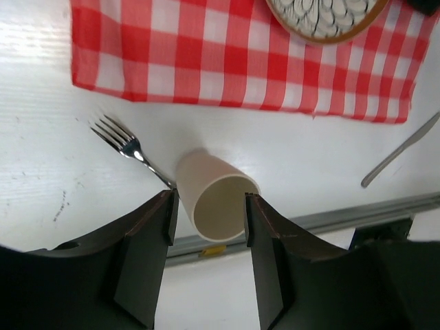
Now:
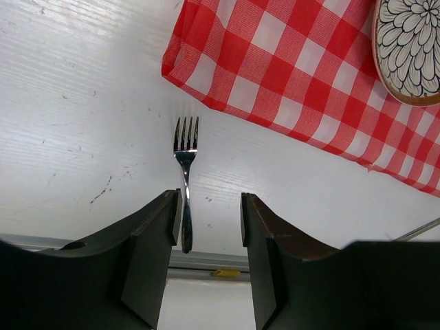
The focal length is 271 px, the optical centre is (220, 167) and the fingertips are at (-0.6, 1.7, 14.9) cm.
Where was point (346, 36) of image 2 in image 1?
out of view
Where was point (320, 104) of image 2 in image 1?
[241, 68]
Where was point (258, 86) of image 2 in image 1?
[173, 69]
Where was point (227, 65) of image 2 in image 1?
[135, 57]
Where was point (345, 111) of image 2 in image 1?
[269, 68]
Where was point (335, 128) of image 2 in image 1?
[263, 87]
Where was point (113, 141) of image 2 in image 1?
[53, 158]
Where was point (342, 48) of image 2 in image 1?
[245, 8]
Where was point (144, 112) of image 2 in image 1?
[72, 123]
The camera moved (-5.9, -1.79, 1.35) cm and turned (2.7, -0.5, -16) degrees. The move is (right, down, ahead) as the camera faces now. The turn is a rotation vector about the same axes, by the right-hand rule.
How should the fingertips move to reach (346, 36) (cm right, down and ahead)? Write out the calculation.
In image 1: out of view, so can't triangulate
Estimated depth ≈ 29.5 cm
Right of the camera ≈ 14.0 cm
Down from the camera ≈ -14.4 cm
Offset = (right, down, depth) - fingertips = (14.0, -14.4, 29.5) - (-0.6, 1.7, 14.9) = (14.6, -16.1, 14.6) cm
Would the fingertips close on that exact spot? no
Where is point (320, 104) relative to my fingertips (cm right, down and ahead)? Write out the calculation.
In image 1: (241, 68)
Lens distortion: small
With the camera's turn undone = (241, 68) rotated by (-2.7, 0.5, 16) degrees = (267, 92)
Shift in x = 267 - 320 = -53 px
Pixels from centre = 267 - 220 = 47 px
Depth = (focal length × move right - pixels from centre × move ahead) / shift = (271 × (-5.9) - 47 × 1.35) / (-53) = (-1598.9 - 63.45) / (-53) = -1662.35 / (-53) = 31.4 cm
Right of the camera = (x - centre x) × depth / focal length = (320 - 220) × 31.4 / 271 = 11.6 cm
Down from the camera = (y - centre y) × depth / focal length = (104 - 167) × 31.4 / 271 = -7.3 cm
Offset = (right, down, depth) - fingertips = (11.6, -7.3, 31.4) - (-0.6, 1.7, 14.9) = (12.2, -9.0, 16.5) cm
Would the fingertips close on that exact spot? no
